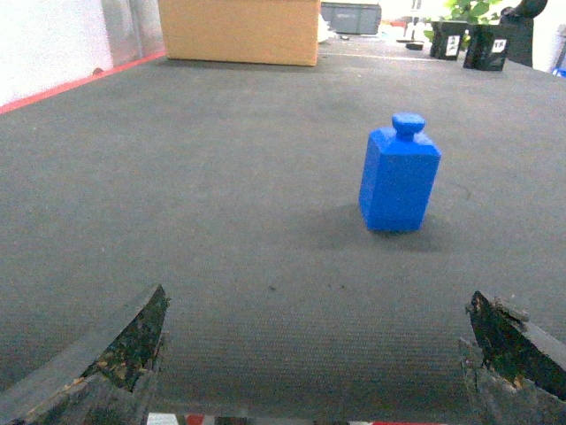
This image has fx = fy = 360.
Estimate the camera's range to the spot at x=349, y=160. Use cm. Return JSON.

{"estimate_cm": 43.2}

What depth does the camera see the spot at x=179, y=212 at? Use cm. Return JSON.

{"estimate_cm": 31.8}

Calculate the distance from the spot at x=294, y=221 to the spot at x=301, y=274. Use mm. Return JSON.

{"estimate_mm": 67}

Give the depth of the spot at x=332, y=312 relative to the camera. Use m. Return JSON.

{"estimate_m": 0.229}

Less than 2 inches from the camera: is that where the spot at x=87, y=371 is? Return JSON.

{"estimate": false}

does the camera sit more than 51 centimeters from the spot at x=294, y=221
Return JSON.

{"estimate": false}

